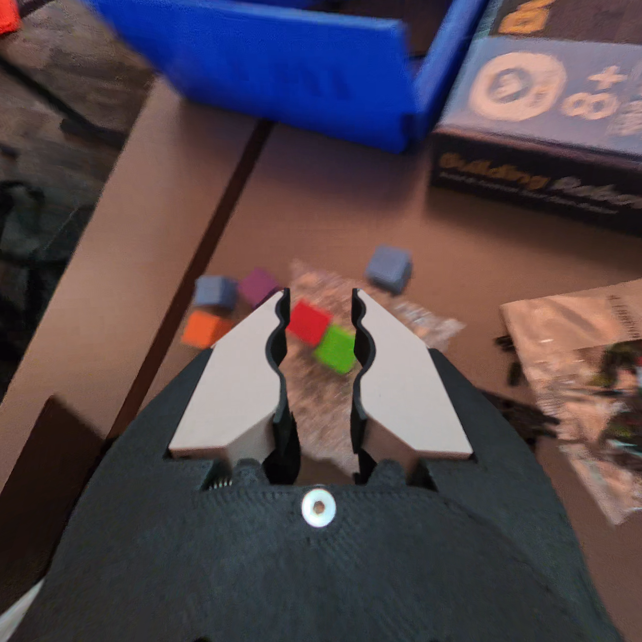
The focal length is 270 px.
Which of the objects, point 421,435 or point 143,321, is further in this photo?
point 143,321

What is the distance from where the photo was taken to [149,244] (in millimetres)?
287

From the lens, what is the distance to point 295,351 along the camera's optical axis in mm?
208

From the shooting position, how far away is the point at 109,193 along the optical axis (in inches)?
12.29

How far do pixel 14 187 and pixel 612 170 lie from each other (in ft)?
8.066

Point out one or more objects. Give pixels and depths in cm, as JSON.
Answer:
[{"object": "orange cube", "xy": [205, 328], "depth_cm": 22.6}, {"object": "tabletop", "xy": [330, 208], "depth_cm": 23.9}, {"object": "dark printed box", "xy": [538, 180], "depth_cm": 16.7}, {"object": "red cube", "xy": [308, 321], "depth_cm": 17.9}, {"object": "purple cube", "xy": [258, 286], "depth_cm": 21.9}, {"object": "green cube", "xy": [335, 349], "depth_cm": 17.8}]

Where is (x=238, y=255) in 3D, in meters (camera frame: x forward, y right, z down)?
(0.257, -0.079, -0.062)

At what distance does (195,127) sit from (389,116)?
22.2cm

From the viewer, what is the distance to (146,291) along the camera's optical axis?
28.0 cm

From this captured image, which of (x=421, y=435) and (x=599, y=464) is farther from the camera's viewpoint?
(x=599, y=464)

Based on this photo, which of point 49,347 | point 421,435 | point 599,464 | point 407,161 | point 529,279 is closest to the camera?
point 421,435

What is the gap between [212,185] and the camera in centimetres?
27.6

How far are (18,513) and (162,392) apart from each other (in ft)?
1.269

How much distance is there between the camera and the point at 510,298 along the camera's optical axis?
0.634ft

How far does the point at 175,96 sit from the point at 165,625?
427 millimetres

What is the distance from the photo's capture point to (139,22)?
0.695ft

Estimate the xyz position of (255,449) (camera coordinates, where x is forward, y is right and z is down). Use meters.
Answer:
(0.068, -0.017, 0.032)

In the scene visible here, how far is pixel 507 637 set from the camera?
0.119 ft
